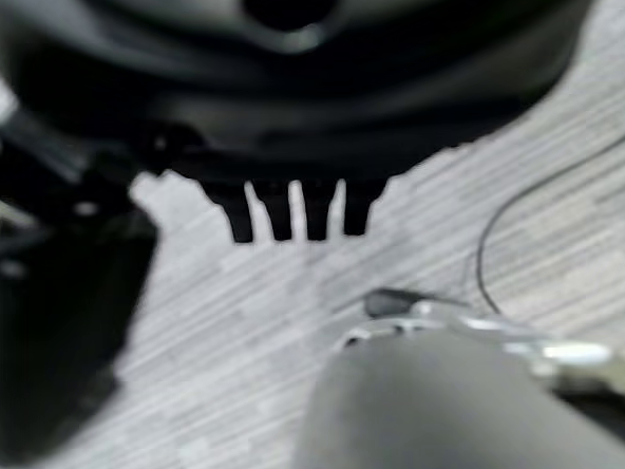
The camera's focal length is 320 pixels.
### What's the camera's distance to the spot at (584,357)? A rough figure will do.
5 inches.

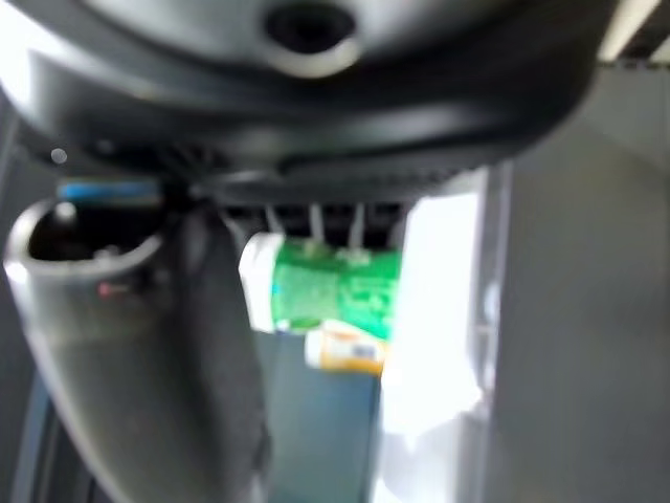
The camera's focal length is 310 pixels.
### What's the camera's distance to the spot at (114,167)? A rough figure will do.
2 inches.

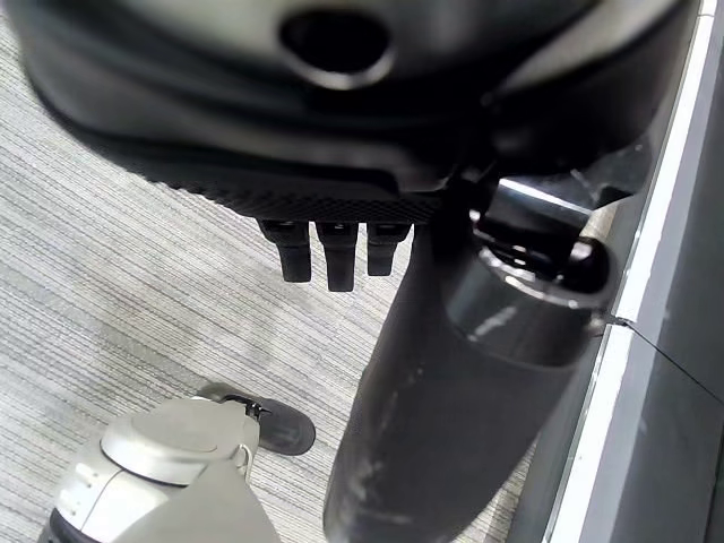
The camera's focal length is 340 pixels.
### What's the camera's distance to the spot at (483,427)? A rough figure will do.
3 inches.

